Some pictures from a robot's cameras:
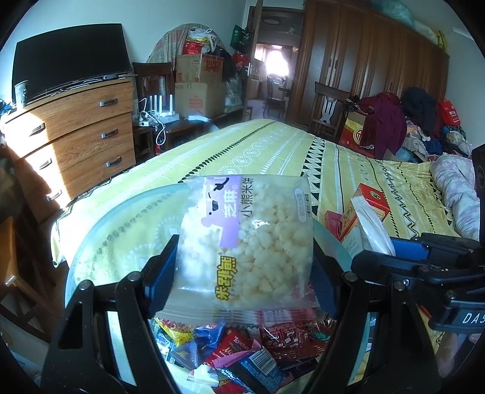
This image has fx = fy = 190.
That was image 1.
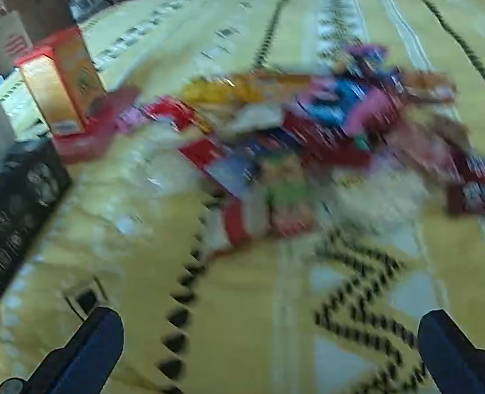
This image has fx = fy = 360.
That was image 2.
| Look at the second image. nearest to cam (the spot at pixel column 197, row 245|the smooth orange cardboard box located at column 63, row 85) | the spot at pixel column 197, row 245 |
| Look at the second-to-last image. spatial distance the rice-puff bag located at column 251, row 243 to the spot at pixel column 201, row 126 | 1.515 metres |
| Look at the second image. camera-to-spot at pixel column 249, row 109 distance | 0.322 metres |
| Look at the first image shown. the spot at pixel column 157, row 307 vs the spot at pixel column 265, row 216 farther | the spot at pixel column 265, row 216 |
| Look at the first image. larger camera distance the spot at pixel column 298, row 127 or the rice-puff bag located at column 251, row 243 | the spot at pixel column 298, row 127 |
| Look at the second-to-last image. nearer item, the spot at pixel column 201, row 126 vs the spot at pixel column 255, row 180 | the spot at pixel column 255, row 180 |
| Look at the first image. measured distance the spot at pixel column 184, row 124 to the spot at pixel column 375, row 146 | 1.646 metres |
